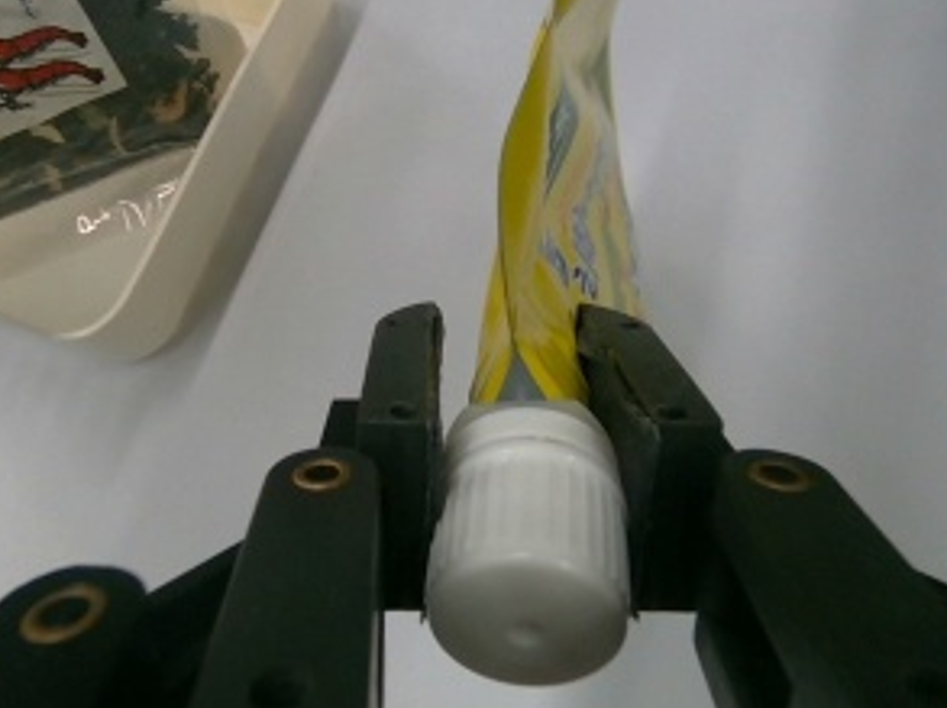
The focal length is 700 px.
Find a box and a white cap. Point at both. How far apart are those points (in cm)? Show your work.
Box: pixel (88, 266), depth: about 31.8 cm
White cap: pixel (525, 596), depth: about 7.3 cm
Gap across the image: about 17.5 cm
Depth gap = 31.8 - 7.3 = 24.5 cm
Straight-line distance = sqrt(gap across the image^2 + depth gap^2) = sqrt(17.5^2 + 24.5^2) = 30.1 cm
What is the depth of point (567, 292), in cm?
11.9
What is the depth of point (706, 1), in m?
0.319
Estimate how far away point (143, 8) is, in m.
0.246
